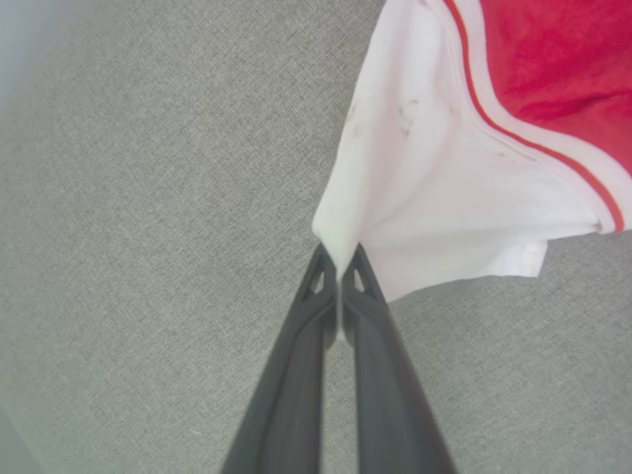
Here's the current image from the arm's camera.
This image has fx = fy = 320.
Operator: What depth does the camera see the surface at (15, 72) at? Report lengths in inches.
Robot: approximately 9.9 in
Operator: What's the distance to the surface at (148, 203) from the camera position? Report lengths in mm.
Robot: approximately 209 mm
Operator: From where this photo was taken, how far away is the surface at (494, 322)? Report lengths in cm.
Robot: approximately 15.6 cm
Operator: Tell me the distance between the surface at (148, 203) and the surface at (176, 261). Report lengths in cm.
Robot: approximately 4.0 cm
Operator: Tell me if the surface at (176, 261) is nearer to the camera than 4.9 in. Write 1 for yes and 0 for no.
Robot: 0
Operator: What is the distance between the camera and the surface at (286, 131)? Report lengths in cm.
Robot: approximately 17.7 cm
